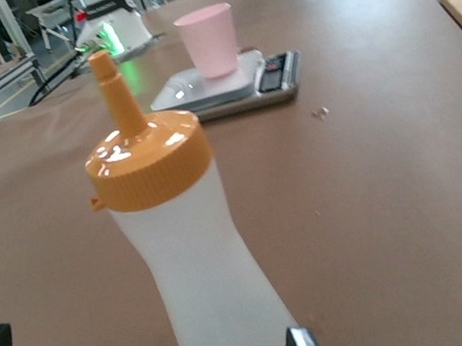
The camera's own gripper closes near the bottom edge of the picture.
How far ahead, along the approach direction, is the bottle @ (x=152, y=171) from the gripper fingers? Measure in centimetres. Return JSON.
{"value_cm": 2.2}
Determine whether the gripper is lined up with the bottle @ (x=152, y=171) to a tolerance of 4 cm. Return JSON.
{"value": false}
